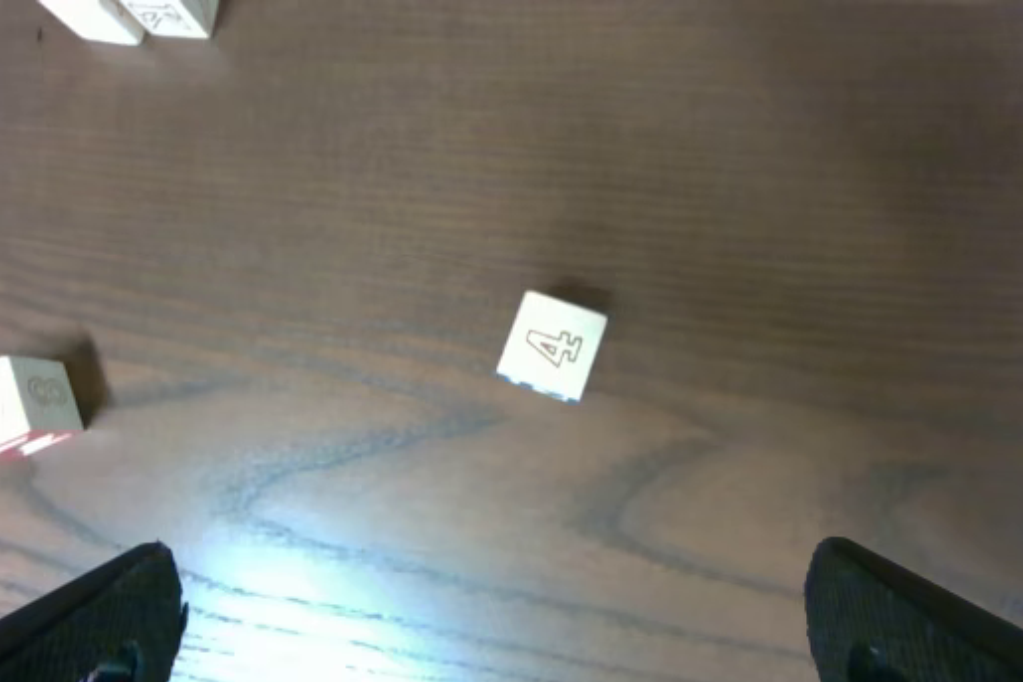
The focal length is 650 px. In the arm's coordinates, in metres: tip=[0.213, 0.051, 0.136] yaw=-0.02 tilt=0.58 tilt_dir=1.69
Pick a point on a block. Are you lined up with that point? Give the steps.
Block: at (8, 406)
Spot straight below the gripper: (519, 507)
Offset right in the picture: about -0.186 m
Offset up in the picture: about 0.035 m
Picture right, in the arm's axes = (cos(yaw), sin(yaw)) = (cos(-0.02), sin(-0.02)) = (1.000, -0.020)
Picture up, in the arm's axes = (-sin(yaw), cos(yaw)) = (0.020, 1.000)
Move = offset right * picture right + offset up * picture up = -0.186 * (1.000, -0.020) + 0.035 * (0.020, 1.000) = (-0.185, 0.039) m
New position = tip + move = (0.213, 0.051) + (-0.185, 0.039) = (0.028, 0.090) m
Distance to move = sqrt((-0.185)^2 + 0.039^2) = 0.189 m
Lined up (within 0.02 m)? 0.189 >= 0.02, so no
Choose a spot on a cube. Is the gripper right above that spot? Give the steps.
Cube: at (98, 30)
Spot straight below the gripper: (519, 507)
Offset right in the picture: about -0.179 m
Offset up in the picture: about 0.196 m
Picture right, in the arm's axes = (cos(yaw), sin(yaw)) = (cos(-0.02), sin(-0.02)) = (1.000, -0.020)
Picture up, in the arm's axes = (-sin(yaw), cos(yaw)) = (0.020, 1.000)
Move = offset right * picture right + offset up * picture up = -0.179 * (1.000, -0.020) + 0.196 * (0.020, 1.000) = (-0.175, 0.200) m
New position = tip + move = (0.213, 0.051) + (-0.175, 0.200) = (0.038, 0.251) m
Distance to move = sqrt((-0.175)^2 + 0.200^2) = 0.266 m
Lined up (within 0.02 m)? 0.266 >= 0.02, so no
